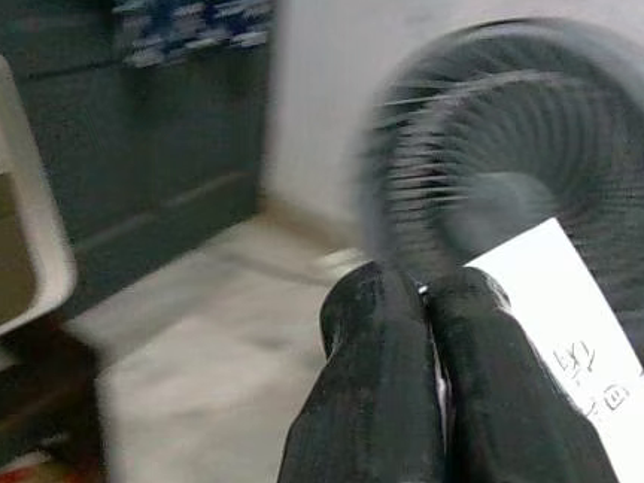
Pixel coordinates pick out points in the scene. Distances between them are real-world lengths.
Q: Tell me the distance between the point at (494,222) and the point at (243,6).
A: 92.8 cm
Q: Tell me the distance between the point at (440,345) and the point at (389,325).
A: 0.8 cm
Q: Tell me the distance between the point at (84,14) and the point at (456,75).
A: 80.4 cm
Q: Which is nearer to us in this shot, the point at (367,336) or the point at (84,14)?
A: the point at (367,336)
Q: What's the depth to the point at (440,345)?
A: 7.5 cm
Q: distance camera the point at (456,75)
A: 44.2 cm
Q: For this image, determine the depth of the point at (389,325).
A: 7.1 cm
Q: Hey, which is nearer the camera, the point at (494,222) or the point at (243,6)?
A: the point at (494,222)
